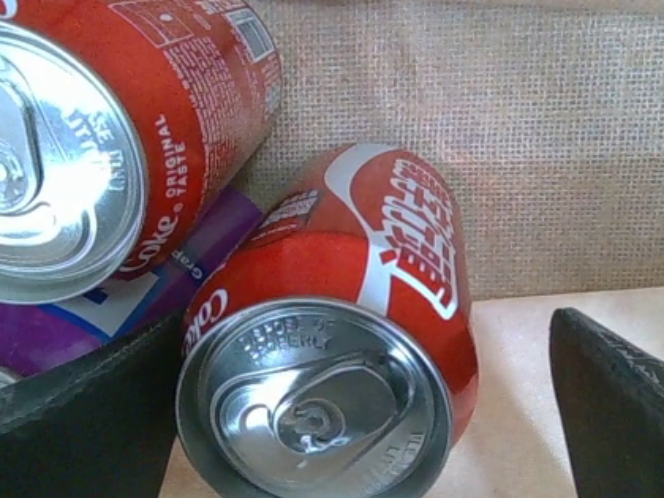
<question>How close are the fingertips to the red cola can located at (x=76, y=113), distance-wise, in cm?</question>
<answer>7.8cm away.</answer>
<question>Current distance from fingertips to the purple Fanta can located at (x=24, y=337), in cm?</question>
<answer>About 7.4cm.</answer>
